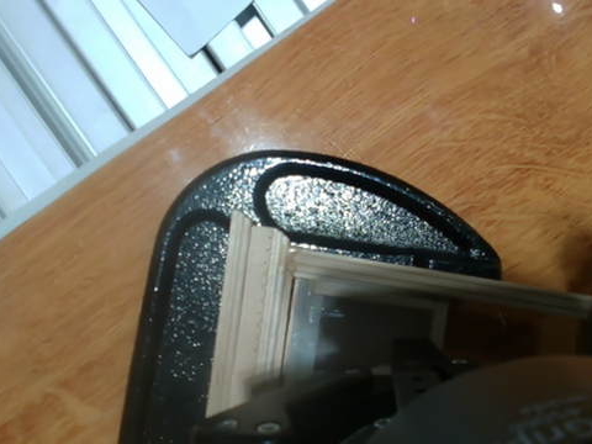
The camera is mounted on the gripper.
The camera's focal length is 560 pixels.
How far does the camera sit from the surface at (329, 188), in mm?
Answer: 226 mm
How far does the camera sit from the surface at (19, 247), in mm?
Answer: 241 mm
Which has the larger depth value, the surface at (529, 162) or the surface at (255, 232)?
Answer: The surface at (529, 162)
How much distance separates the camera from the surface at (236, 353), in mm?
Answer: 208 mm
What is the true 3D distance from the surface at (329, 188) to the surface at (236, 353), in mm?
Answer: 74 mm
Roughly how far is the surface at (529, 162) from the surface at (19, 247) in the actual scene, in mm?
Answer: 222 mm
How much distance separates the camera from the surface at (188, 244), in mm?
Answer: 227 mm
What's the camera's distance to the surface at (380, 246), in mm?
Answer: 224 mm
